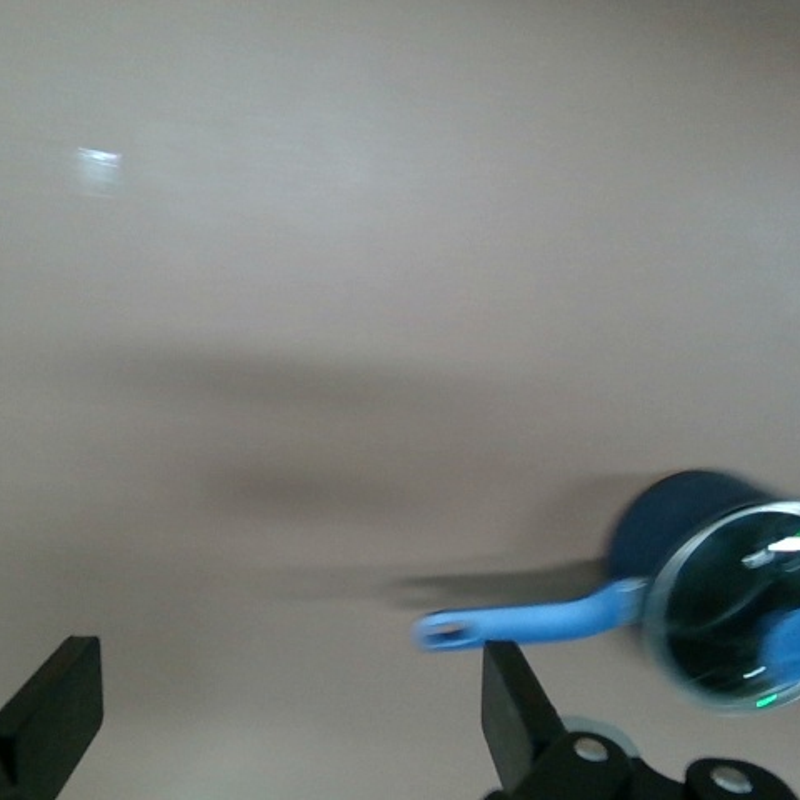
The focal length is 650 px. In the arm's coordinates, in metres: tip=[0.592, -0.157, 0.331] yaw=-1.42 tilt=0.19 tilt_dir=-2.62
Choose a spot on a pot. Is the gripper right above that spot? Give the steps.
Pot: pixel (747, 609)
Where the gripper would land: (289, 373)
Gap right in the image: about 0.314 m
Gap up in the image: about -0.156 m
Image right, in the arm's axes = (cos(yaw), sin(yaw)) = (cos(-1.42), sin(-1.42)) = (0.150, -0.989)
Image up, in the arm's axes = (-sin(yaw), cos(yaw)) = (0.989, 0.150)
Move = gap right * image right + gap up * image up = 0.314 * (0.150, -0.989) + (-0.156) * (0.989, 0.150) = (-0.107, -0.334) m
New position = tip + move = (0.592, -0.157) + (-0.107, -0.334) = (0.485, -0.491) m
Distance to move = sqrt((-0.107)^2 + (-0.334)^2) = 0.351 m
Lined up (within 0.02 m)? 0.351 >= 0.02, so no
